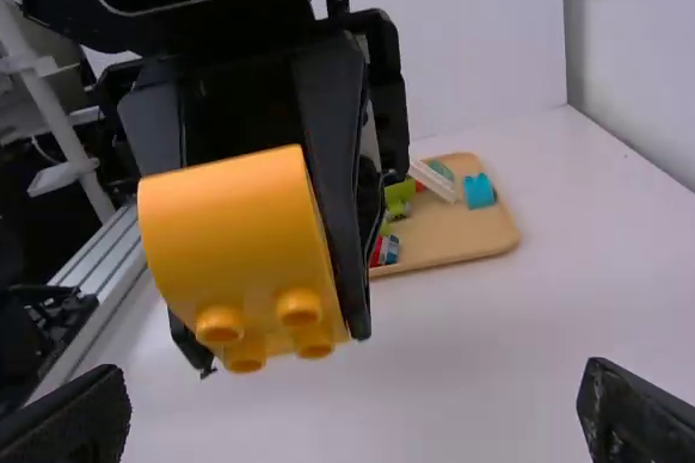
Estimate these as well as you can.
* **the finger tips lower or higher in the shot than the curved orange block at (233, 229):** Lower
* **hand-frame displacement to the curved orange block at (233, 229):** Left 0.022 meters, up 0.032 meters and forward 0.008 meters
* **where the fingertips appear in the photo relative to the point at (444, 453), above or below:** Above
